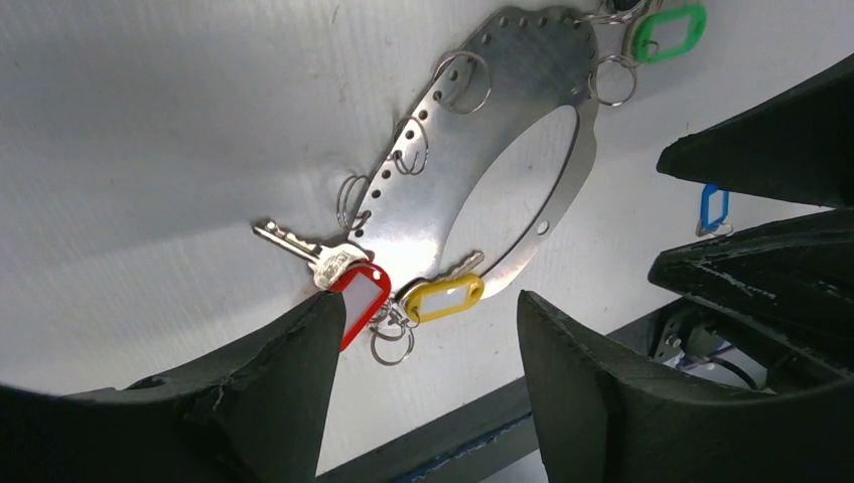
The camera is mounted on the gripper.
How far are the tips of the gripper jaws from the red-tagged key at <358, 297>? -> 64 mm
